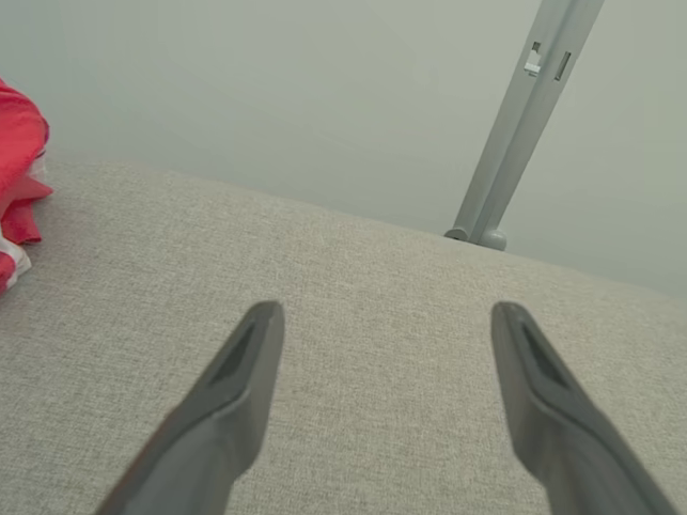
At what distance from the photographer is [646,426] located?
27.5cm

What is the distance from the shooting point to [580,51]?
59.4cm

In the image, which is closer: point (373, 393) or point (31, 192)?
point (373, 393)

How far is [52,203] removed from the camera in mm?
321

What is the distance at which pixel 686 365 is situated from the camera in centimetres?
34.5

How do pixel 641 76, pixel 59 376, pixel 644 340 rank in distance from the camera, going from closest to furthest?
pixel 59 376 → pixel 644 340 → pixel 641 76

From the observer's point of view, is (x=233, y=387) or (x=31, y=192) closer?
(x=233, y=387)

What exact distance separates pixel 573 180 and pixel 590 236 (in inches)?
3.75

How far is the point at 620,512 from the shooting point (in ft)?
0.209

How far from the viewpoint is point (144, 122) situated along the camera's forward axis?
669 millimetres

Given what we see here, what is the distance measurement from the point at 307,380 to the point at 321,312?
0.053 metres

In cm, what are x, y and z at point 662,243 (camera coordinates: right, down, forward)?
(45.1, -2.1, 71.7)

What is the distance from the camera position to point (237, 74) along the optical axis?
0.639 m

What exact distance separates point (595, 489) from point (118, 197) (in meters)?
0.337

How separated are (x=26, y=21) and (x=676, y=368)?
72.0cm

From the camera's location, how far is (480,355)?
294mm

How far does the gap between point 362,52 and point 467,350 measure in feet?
1.452

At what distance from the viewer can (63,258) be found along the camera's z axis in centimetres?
28.0

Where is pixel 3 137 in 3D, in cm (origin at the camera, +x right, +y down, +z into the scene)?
(-14.8, -5.2, 23.6)

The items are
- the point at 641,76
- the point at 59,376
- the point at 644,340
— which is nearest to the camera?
the point at 59,376

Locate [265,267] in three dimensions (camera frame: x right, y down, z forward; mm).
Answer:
(-46, 6, 314)

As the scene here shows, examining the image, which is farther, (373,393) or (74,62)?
(74,62)

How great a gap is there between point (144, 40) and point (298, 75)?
177 millimetres
